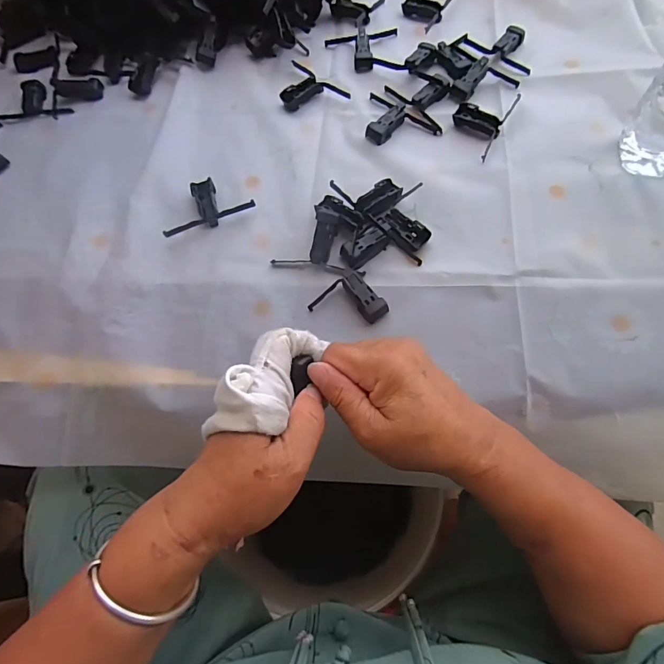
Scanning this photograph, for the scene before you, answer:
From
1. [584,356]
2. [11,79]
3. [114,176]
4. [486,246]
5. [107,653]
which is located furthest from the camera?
[11,79]

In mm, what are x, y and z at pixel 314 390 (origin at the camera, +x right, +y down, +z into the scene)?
(-10, 36, 271)

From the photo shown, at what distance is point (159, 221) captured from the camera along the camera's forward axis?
39.8cm

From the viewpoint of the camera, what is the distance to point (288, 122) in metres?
0.437

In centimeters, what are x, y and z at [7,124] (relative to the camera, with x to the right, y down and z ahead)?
(-34.9, -22.5, 47.7)

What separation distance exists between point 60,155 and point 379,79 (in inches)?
13.40

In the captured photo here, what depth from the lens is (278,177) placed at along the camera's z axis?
413 mm

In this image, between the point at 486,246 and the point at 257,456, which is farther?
the point at 486,246

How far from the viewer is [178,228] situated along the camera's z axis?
39.6cm

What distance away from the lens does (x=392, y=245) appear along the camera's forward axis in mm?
375

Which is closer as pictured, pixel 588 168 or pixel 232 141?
pixel 588 168

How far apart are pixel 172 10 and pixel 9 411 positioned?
0.429 m

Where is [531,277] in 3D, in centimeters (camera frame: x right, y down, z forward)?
(17.0, -4.6, 34.8)

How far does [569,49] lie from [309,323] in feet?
1.356

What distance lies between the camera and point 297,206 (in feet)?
1.313

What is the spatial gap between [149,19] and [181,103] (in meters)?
0.105

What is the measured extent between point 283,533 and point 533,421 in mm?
418

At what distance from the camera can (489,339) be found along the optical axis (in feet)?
1.098

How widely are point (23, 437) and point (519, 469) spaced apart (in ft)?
1.246

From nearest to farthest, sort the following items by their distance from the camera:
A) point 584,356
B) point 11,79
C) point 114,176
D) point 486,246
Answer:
point 584,356, point 486,246, point 114,176, point 11,79

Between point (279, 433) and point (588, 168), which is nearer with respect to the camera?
point (279, 433)

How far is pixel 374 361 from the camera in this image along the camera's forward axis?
0.822 feet

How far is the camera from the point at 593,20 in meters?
0.436
